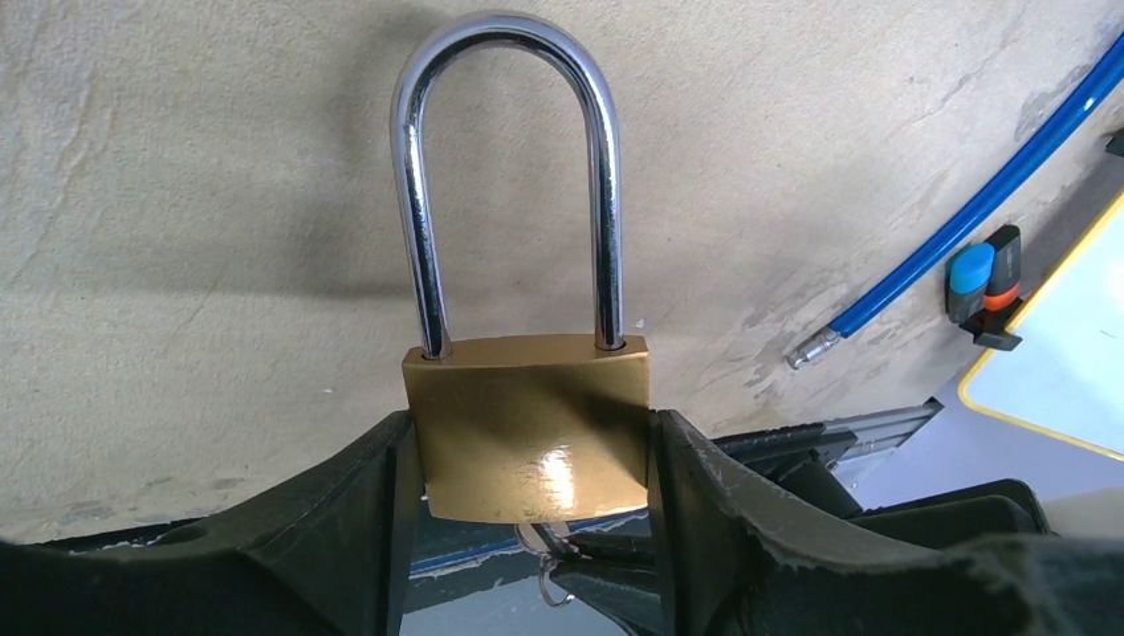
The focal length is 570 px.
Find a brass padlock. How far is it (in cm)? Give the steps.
Position in the image: (528, 403)
Endpoints: (412, 272), (619, 262)
Size in pixels = √((619 - 412)² + (272 - 262)²) = 207 px
Real size ≈ 4.5 cm
Depth = focal length · real size / size in pixels = 570 · 4.5 / 207 = 12.4 cm
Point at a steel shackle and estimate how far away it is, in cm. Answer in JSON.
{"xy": [481, 29], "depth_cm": 10.5}
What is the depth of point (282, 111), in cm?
11.9
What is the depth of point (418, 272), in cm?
12.3
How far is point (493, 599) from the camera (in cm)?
36.8
